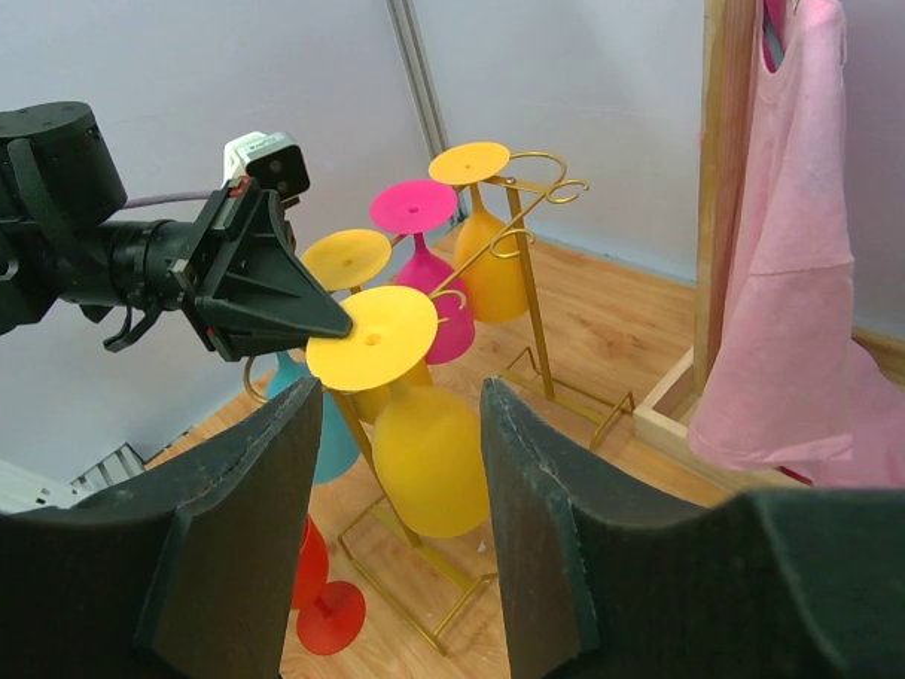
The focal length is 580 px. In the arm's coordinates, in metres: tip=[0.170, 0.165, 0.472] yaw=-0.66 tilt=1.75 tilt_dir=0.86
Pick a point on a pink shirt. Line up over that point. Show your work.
Pink shirt: at (797, 399)
Where the gripper would land: below the picture
Error right in the picture ≈ 0.202 m
Error up in the picture ≈ 0.163 m
Picture right, in the arm's axes = (cos(yaw), sin(yaw)) = (cos(-0.66), sin(-0.66)) = (0.790, -0.613)
Picture up, in the arm's axes = (-sin(yaw), cos(yaw)) = (0.613, 0.790)
Move = error right × picture right + error up × picture up = 0.202 × (0.790, -0.613) + 0.163 × (0.613, 0.790) = (0.259, 0.005) m
Target = tip + move = (0.170, 0.165) + (0.259, 0.005) = (0.429, 0.170) m
Length of the move = √(0.259² + 0.005²) = 0.259 m
Already lined up (within 0.02 m)? 0.259 ≥ 0.02, so no
